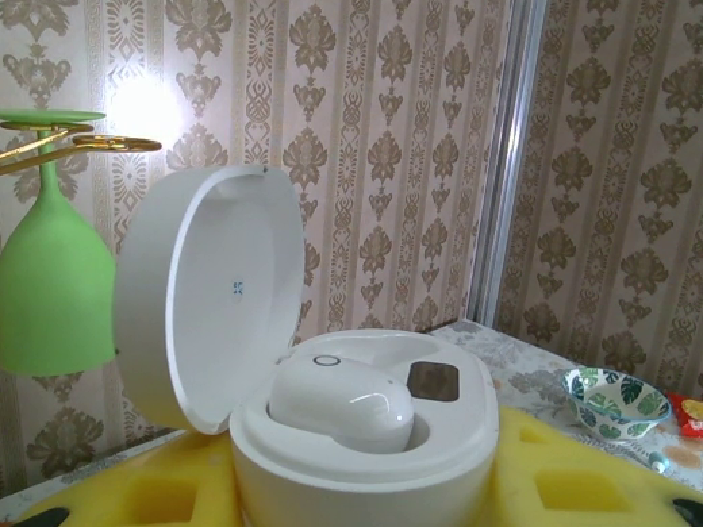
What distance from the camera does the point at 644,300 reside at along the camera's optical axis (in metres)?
0.796

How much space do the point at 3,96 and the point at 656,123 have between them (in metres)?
0.796

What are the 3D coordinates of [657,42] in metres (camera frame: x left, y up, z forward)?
(-0.437, 0.316, 0.733)

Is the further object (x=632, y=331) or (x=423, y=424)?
(x=632, y=331)

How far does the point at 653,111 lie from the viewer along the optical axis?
749 mm

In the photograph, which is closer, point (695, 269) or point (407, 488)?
point (407, 488)

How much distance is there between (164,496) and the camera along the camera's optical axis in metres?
0.069

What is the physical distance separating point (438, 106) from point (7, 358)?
0.637 meters

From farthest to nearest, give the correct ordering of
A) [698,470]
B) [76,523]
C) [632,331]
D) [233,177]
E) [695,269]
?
1. [632,331]
2. [695,269]
3. [698,470]
4. [233,177]
5. [76,523]

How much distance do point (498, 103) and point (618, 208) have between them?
0.863 ft

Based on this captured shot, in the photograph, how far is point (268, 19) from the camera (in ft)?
1.808

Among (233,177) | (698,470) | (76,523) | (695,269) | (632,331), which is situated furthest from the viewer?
(632,331)

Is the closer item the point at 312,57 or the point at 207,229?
the point at 207,229

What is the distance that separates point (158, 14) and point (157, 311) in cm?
49.7

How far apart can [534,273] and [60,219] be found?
0.772 meters

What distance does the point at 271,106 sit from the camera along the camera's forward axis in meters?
0.583

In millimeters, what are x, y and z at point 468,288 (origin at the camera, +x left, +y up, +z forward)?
(-219, -46, 984)

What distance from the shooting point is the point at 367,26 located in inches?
25.47

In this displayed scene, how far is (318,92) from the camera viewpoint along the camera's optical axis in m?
0.623

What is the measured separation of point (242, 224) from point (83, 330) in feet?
1.044

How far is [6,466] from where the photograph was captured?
48.6cm

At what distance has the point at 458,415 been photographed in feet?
0.245

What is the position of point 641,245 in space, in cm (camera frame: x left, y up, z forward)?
(-44.0, 2.8, 78.7)
